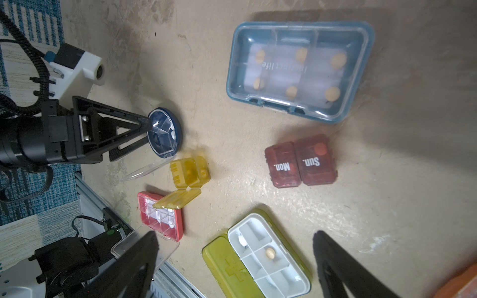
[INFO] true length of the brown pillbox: 4.0 centimetres.
